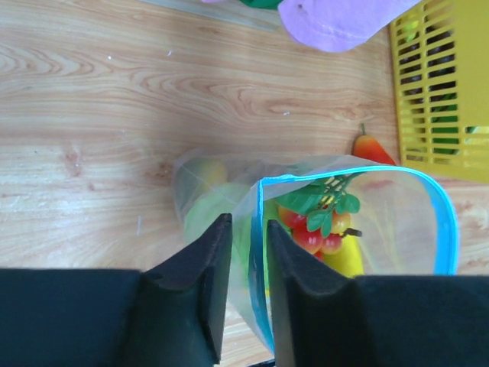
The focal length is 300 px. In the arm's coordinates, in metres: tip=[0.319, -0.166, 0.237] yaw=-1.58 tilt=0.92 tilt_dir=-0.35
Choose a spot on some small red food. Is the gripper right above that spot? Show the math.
Small red food: pixel (293, 219)
Going straight down, the gripper lands at: (247, 223)
Gap right in the image ≈ 0.066 m
Gap up in the image ≈ -0.009 m
Image right, in the arm's axes = (cos(yaw), sin(yaw)) = (cos(-1.58), sin(-1.58)) = (-0.009, -1.000)
Image up, in the arm's axes = (-sin(yaw), cos(yaw)) = (1.000, -0.009)
Move = gap right × image right + gap up × image up = 0.066 × (-0.009, -1.000) + (-0.009) × (1.000, -0.009) = (-0.010, -0.066) m
New position = tip + move = (0.319, -0.166) + (-0.010, -0.066) = (0.309, -0.232) m
Length of the move = √((-0.010)² + (-0.066)²) = 0.067 m
Lined up (within 0.02 m)? 0.067 ≥ 0.02, so no
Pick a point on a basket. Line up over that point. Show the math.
Basket: pixel (440, 51)
Going straight down, the gripper lands at: (247, 223)
Gap right in the image ≈ 0.327 m
Gap up in the image ≈ 0.195 m
Image right, in the arm's axes = (cos(yaw), sin(yaw)) = (cos(-1.58), sin(-1.58)) = (-0.009, -1.000)
Image up, in the arm's axes = (-sin(yaw), cos(yaw)) = (1.000, -0.009)
Move = gap right × image right + gap up × image up = 0.327 × (-0.009, -1.000) + 0.195 × (1.000, -0.009) = (0.192, -0.329) m
New position = tip + move = (0.319, -0.166) + (0.192, -0.329) = (0.511, -0.495) m
Length of the move = √(0.192² + (-0.329)²) = 0.381 m
Lined up already (within 0.02 m)? 0.381 ≥ 0.02, so no
